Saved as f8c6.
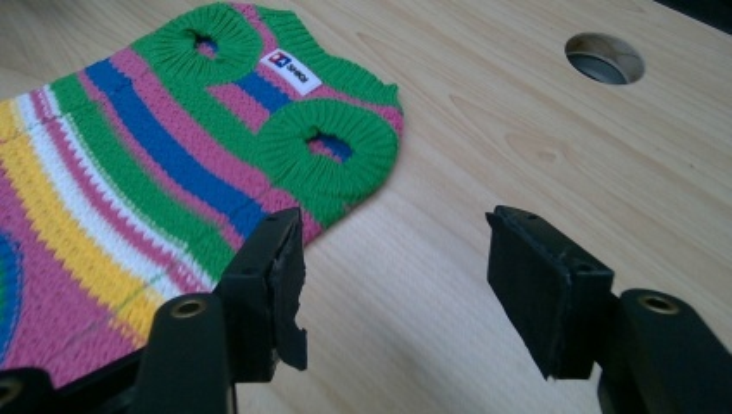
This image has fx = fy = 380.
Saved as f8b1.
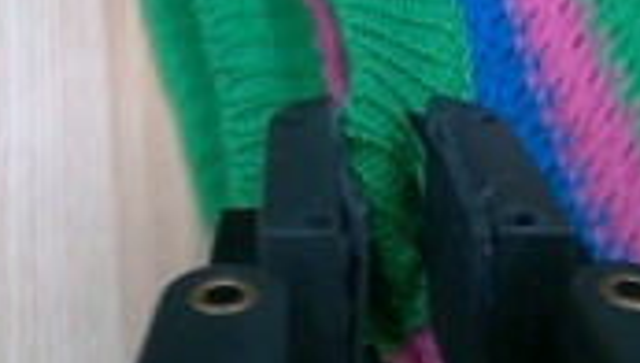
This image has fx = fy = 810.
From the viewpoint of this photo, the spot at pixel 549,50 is 5 in away.
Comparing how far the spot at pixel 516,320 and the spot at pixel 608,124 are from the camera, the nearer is the spot at pixel 516,320.
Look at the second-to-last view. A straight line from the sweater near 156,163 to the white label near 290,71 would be 3 in long.
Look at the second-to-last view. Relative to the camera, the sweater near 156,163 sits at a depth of 7 in.
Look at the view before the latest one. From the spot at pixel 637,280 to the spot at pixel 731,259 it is 2 in.
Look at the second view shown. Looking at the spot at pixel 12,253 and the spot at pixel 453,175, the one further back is the spot at pixel 12,253.
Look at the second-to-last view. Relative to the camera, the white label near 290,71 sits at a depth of 8 in.
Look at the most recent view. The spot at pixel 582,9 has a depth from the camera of 6 in.
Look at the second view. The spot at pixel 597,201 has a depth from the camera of 5 in.
